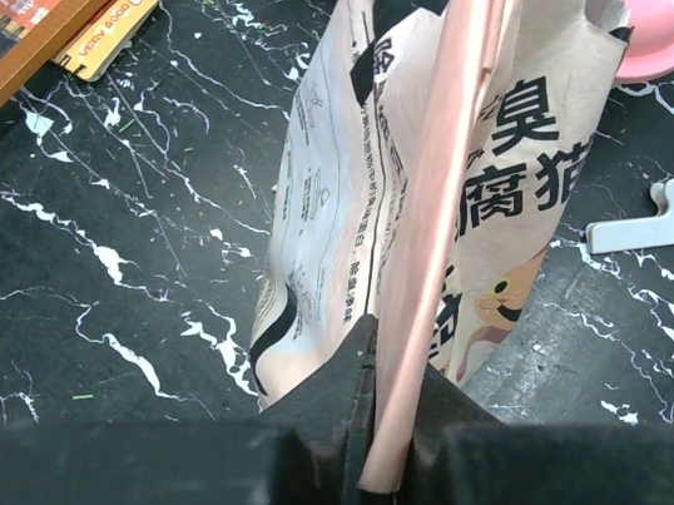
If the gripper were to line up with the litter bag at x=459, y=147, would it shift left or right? right
